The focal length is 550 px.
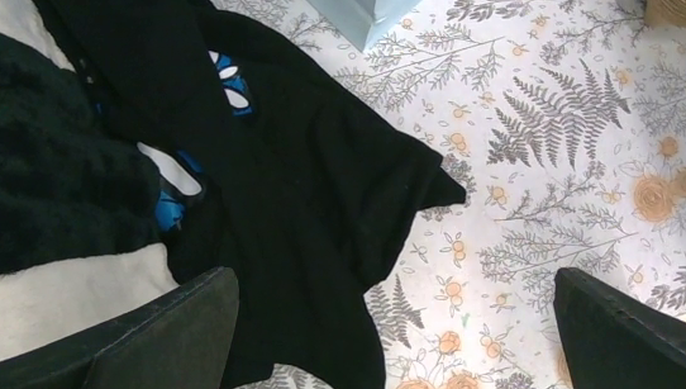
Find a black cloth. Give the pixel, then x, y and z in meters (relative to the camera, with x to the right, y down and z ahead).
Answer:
(285, 160), at (-0.042, -0.026, 0.426)

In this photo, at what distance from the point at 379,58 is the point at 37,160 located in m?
0.286

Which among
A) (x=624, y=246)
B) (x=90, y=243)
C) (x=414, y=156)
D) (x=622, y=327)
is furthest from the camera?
(x=624, y=246)

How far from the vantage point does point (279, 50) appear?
44.2 centimetres

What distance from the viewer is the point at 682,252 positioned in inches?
18.57

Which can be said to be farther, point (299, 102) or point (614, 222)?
point (614, 222)

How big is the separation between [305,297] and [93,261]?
0.149m

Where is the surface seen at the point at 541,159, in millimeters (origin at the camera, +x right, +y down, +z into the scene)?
(182, -33, 482)

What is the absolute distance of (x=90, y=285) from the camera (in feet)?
1.039

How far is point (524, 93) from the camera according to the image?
495 mm

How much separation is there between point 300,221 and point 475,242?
15.8cm

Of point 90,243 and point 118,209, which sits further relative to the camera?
point 118,209

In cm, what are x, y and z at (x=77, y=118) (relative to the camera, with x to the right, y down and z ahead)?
(-16.5, -4.8, 36.2)

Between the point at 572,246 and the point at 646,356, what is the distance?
1.342ft

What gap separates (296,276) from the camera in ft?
1.347

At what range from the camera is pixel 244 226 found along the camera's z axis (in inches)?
15.60

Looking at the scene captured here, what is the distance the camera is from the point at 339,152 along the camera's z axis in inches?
17.13

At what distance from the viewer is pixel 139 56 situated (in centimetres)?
38.2
